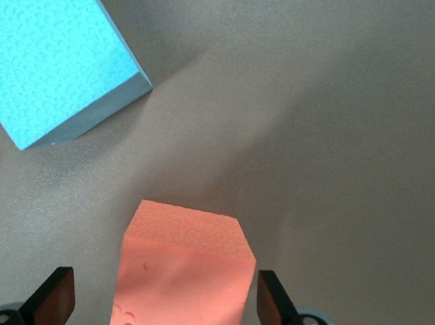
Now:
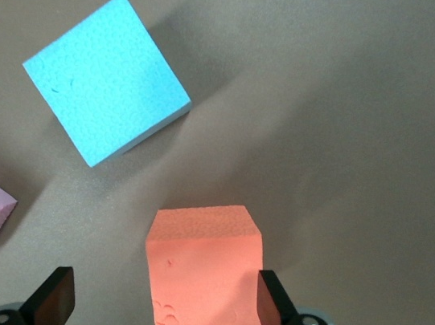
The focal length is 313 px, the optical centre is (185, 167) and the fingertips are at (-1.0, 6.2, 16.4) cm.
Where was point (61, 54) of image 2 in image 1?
out of view
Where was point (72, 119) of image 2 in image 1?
out of view
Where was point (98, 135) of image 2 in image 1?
[29, 111]
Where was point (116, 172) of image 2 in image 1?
[70, 159]
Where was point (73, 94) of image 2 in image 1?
out of view
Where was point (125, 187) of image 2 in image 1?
[80, 175]
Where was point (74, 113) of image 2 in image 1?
out of view
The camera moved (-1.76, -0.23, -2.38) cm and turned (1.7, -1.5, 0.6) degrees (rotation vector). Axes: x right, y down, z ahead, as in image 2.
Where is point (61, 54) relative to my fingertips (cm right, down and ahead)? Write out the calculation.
Same point in image 1: out of view, so can't triangulate
Estimated depth ~ 14.6 cm
Right of the camera ~ -5.9 cm
Down from the camera ~ -5.4 cm
Offset = (right, down, depth) - fingertips = (-5.9, -5.4, 14.6) - (-1.0, 6.2, 16.4) = (-4.9, -11.6, -1.8) cm
Would closing now pinch that exact spot? no
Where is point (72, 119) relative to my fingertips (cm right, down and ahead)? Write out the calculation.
Same point in image 1: out of view, so can't triangulate
Estimated depth ~ 14.9 cm
Right of the camera = (x - centre x) * depth / focal length = (72 - 185) * 14.9 / 313 = -5.4 cm
Down from the camera = (y - centre y) * depth / focal length = (119 - 167) * 14.9 / 313 = -2.3 cm
Offset = (right, down, depth) - fingertips = (-5.4, -2.3, 14.9) - (-1.0, 6.2, 16.4) = (-4.4, -8.5, -1.5) cm
Would closing now pinch that exact spot? no
